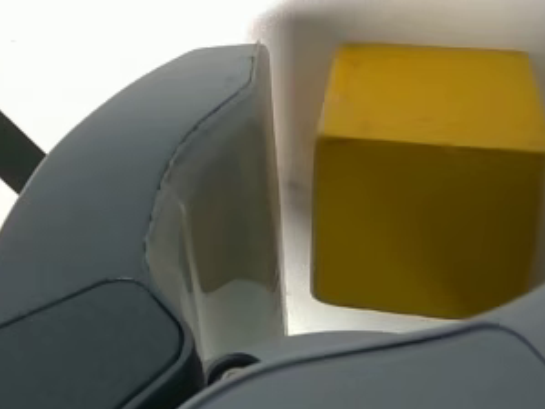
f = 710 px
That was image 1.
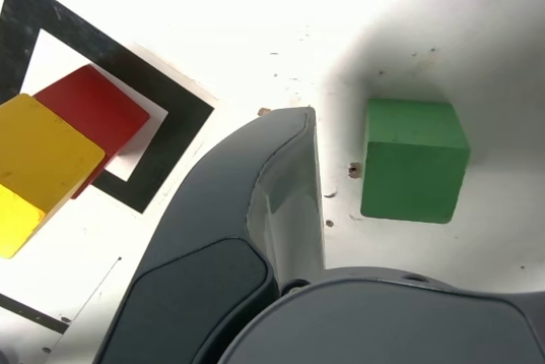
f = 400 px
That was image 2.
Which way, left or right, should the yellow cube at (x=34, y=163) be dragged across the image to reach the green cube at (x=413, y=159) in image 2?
Right.

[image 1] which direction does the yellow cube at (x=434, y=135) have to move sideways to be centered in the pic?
Left.

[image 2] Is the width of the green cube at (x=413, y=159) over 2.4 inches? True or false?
False.

